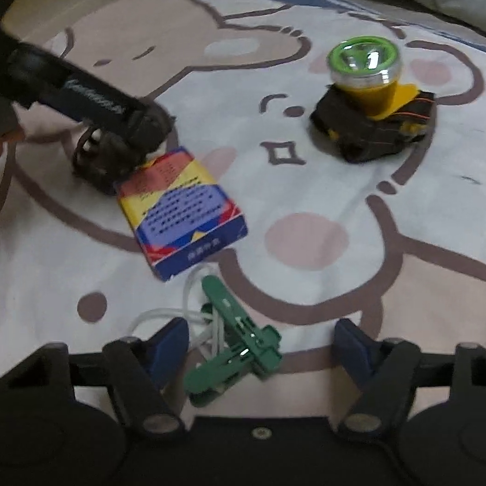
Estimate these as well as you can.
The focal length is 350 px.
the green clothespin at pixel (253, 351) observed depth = 15 cm
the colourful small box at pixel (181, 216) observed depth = 20 cm
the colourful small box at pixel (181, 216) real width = 6 cm
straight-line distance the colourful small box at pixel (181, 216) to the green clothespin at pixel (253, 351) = 9 cm
